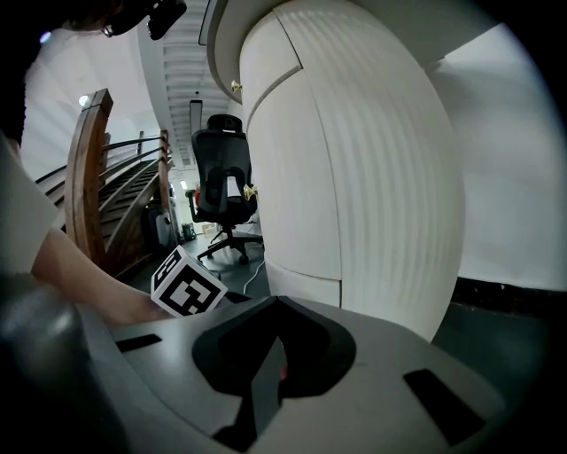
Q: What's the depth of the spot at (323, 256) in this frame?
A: 124mm.
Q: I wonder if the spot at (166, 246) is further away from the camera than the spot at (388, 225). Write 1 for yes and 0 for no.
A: 1
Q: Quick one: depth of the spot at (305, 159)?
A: 115mm.
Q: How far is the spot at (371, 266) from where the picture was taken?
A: 98mm.
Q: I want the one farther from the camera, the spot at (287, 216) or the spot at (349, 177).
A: The spot at (287, 216).
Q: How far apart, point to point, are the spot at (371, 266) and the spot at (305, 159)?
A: 112mm.
